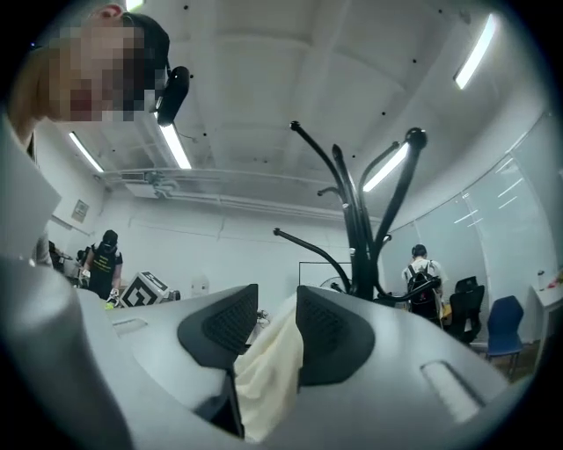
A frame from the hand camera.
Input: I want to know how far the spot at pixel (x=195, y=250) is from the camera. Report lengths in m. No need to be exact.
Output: ~2.35 meters
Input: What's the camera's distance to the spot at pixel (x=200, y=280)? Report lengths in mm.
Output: ~2040 millimeters
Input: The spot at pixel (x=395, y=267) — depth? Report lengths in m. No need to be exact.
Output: ~2.22 meters
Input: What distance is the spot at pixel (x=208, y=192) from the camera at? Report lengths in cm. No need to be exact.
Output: ~275 centimeters
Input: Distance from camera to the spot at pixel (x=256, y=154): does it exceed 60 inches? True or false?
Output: true
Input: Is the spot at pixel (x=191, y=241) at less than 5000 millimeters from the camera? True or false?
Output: true
